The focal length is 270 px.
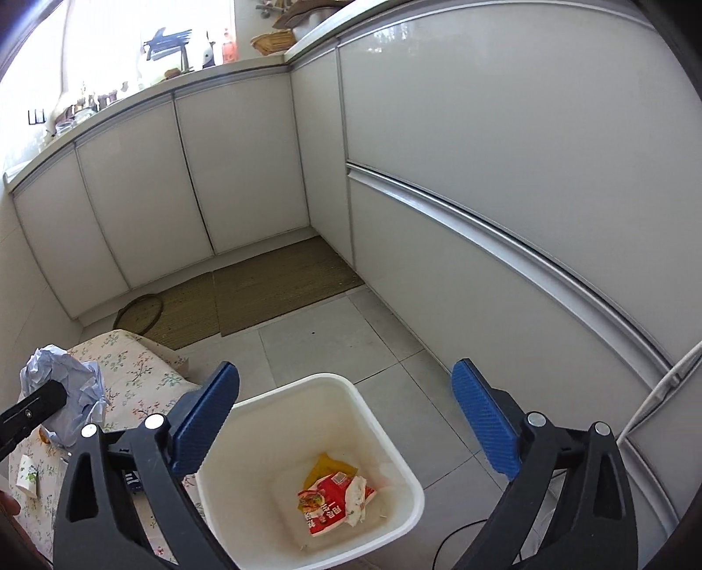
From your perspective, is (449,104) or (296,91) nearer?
(449,104)

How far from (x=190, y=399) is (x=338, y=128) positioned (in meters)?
0.650

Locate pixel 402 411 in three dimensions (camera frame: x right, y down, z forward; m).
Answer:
(0.126, 0.264, 0.539)

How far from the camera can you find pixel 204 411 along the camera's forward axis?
7.5 centimetres

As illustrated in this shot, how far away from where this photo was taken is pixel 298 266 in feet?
3.257

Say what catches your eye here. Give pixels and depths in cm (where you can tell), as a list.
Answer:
- red wrapper (327, 504): 34.9 cm
- white bin (351, 446)

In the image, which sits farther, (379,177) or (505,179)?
(379,177)

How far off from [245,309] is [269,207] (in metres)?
0.398

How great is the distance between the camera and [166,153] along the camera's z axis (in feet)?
2.174

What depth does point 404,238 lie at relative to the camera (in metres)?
0.499

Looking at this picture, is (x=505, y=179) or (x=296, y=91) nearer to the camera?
(x=505, y=179)

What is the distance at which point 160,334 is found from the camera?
0.764 meters

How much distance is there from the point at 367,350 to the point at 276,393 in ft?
1.309

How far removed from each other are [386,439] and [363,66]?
596 mm

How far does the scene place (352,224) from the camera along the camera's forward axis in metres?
0.711

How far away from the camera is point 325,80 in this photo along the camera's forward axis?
1.708 ft

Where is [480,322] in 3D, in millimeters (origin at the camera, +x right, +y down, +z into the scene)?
(208, 51, 378)

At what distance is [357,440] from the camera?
1.247 ft
